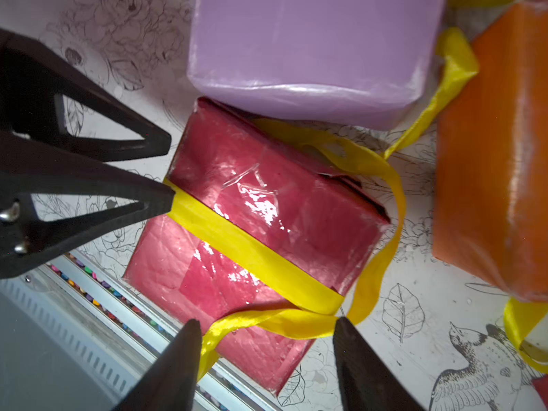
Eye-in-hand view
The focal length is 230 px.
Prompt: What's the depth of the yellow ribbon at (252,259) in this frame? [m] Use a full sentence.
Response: From the lens, the yellow ribbon at (252,259) is about 0.143 m away.

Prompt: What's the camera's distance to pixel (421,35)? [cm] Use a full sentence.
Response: Measured from the camera, pixel (421,35) is 10.9 cm away.

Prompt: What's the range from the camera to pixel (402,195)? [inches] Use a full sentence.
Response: The depth of pixel (402,195) is 7.0 in.

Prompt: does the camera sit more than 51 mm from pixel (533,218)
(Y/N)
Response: Y

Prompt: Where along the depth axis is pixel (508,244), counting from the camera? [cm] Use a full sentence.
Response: The range from the camera to pixel (508,244) is 11.6 cm.

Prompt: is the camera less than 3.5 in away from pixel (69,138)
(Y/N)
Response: N

